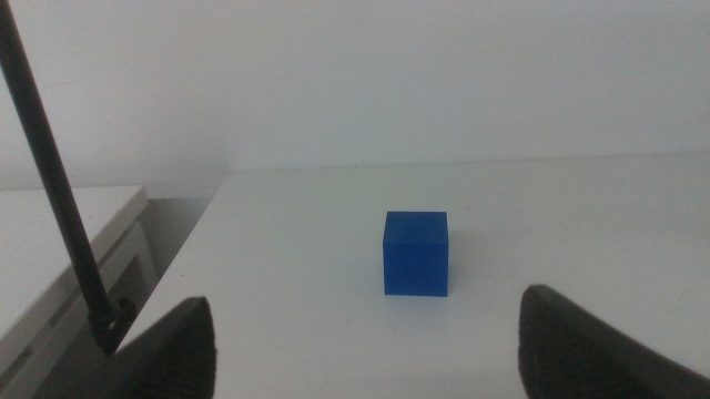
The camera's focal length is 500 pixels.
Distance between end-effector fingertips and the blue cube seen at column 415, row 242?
26.9 centimeters.
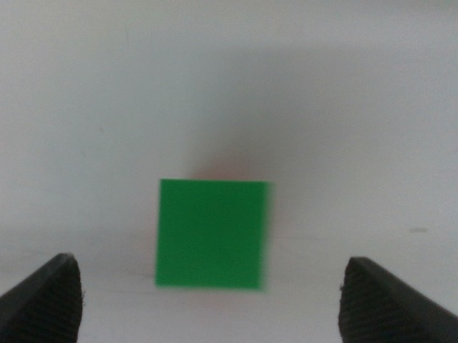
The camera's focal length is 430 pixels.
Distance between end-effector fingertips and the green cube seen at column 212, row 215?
9.2 centimeters.
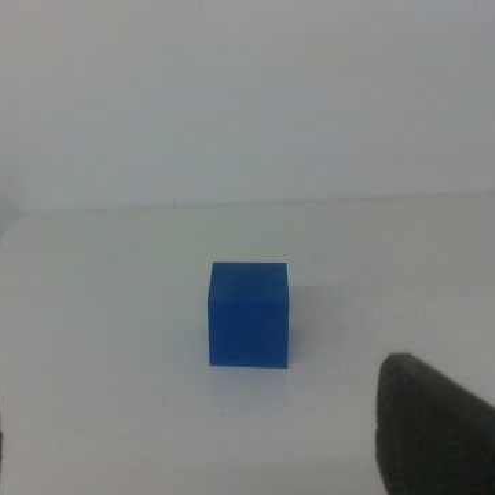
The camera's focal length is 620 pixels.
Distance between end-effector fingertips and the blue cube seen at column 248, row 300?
27.0 centimeters.
